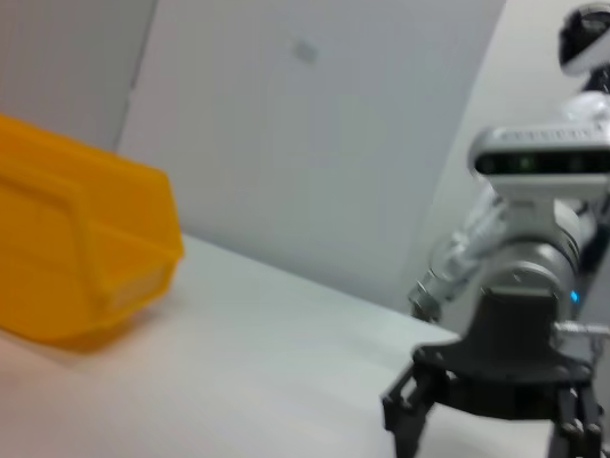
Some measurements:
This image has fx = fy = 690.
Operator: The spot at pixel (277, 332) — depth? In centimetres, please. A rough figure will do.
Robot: 64 centimetres
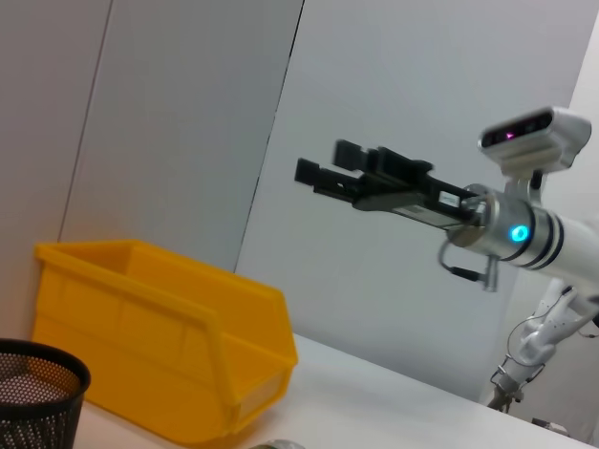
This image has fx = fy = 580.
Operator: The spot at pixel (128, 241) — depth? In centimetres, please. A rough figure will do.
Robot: 62 centimetres
